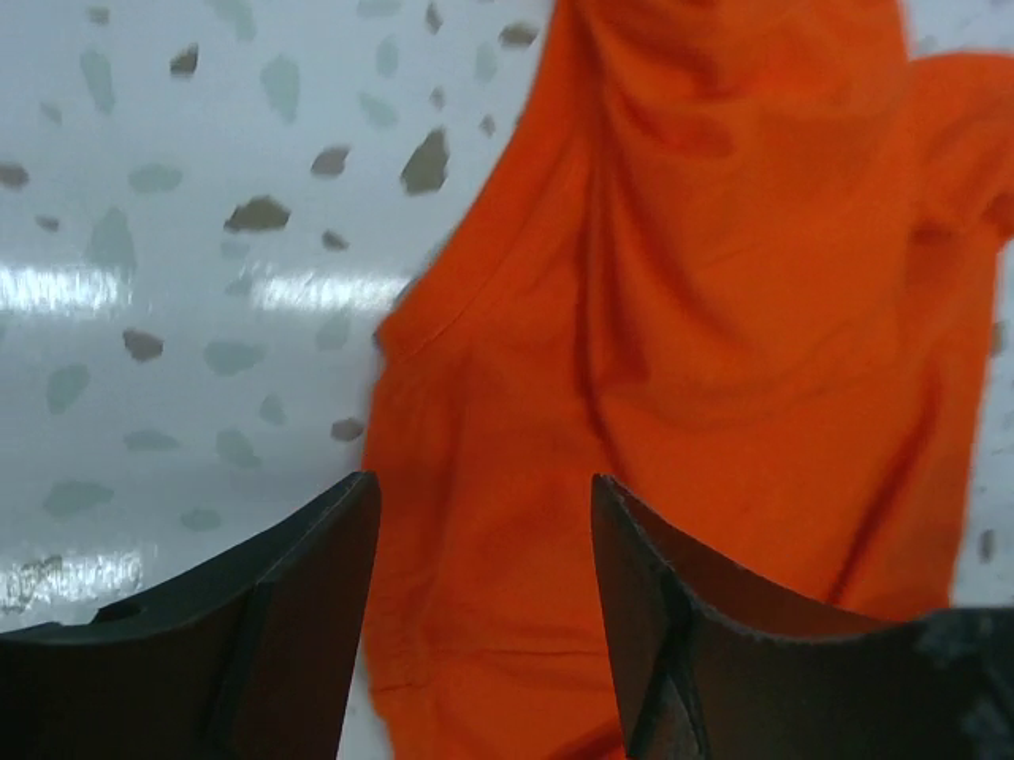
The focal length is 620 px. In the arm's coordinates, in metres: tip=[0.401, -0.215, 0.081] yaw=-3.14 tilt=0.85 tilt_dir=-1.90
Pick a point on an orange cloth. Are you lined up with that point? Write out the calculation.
Orange cloth: at (709, 292)
Going straight down, the gripper lands at: (418, 446)
Offset right in the image ~ 0.099 m
Offset up in the image ~ 0.055 m
Image right, in the arm's axes = (cos(yaw), sin(yaw)) = (cos(-3.14), sin(-3.14)) = (-1.000, -0.002)
Image up, in the arm's axes = (-sin(yaw), cos(yaw)) = (0.002, -1.000)
Move = offset right * image right + offset up * image up = 0.099 * (-1.000, -0.002) + 0.055 * (0.002, -1.000) = (-0.099, -0.055) m
New position = tip + move = (0.401, -0.215) + (-0.099, -0.055) = (0.302, -0.270) m
Distance to move = sqrt((-0.099)**2 + (-0.055)**2) = 0.113 m
Lined up (within 0.02 m)? 0.113 >= 0.02, so no
